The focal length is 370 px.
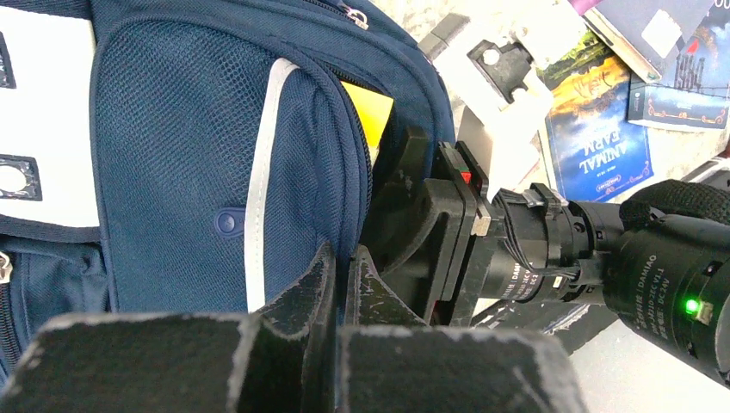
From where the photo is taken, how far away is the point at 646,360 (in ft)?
1.67

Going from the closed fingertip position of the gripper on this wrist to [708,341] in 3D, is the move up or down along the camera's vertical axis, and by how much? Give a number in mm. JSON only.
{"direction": "down", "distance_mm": 28}

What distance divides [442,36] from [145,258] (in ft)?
0.60

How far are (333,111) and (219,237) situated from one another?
9.0 centimetres

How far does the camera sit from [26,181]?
0.21 m

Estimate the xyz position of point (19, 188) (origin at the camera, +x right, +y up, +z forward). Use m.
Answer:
(-0.193, 0.012, 0.205)

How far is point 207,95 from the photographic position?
159 mm

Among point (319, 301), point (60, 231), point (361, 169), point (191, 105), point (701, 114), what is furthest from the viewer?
point (701, 114)

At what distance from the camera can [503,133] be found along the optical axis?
0.493 ft

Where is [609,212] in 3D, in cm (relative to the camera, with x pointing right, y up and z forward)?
(12.8, -0.2, 19.2)

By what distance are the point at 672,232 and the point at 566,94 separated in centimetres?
27.1

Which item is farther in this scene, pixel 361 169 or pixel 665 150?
pixel 665 150

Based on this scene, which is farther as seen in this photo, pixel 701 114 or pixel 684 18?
pixel 701 114

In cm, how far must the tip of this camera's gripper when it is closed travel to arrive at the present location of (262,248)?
4.7

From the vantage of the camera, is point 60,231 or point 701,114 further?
point 701,114

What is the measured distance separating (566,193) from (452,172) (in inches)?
11.91

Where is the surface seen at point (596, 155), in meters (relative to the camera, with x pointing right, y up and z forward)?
(0.259, 0.059, 0.409)

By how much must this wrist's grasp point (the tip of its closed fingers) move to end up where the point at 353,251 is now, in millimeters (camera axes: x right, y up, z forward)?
(2, 3, -20)

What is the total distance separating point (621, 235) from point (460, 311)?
0.09m

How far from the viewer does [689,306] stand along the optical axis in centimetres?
13.2

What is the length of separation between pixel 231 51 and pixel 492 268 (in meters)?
0.15

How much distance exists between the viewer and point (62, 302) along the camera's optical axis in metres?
0.22

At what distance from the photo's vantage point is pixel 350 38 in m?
0.17

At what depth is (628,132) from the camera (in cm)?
41.9

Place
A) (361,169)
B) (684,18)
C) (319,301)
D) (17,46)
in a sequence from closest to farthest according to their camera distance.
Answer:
(319,301) → (361,169) → (17,46) → (684,18)

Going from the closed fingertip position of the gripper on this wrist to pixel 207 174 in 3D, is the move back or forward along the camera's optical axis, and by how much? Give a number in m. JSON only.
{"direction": "forward", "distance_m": 0.022}

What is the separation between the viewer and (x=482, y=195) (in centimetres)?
15.8
